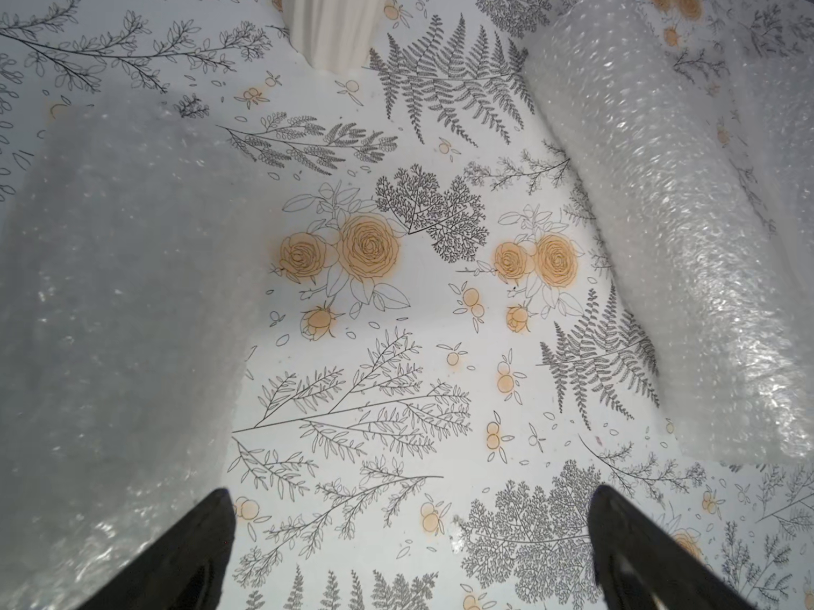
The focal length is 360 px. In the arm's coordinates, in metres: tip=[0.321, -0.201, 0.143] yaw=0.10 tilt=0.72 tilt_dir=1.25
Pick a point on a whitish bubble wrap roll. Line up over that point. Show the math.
Whitish bubble wrap roll: pixel (704, 285)
Spot straight below the gripper: (334, 429)
Gap right in the picture: about 0.222 m
Gap up in the picture: about 0.080 m
Picture right, in the arm's axes = (cos(yaw), sin(yaw)) = (cos(0.10), sin(0.10)) = (0.995, 0.100)
Picture up, in the arm's axes = (-sin(yaw), cos(yaw)) = (-0.100, 0.995)
Move = gap right * picture right + gap up * picture up = 0.222 * (0.995, 0.100) + 0.080 * (-0.100, 0.995) = (0.213, 0.102) m
Target = tip + move = (0.321, -0.201) + (0.213, 0.102) = (0.534, -0.099) m
Distance to move = sqrt(0.213^2 + 0.102^2) = 0.236 m
Already lined up (within 0.02 m)? 0.236 >= 0.02, so no
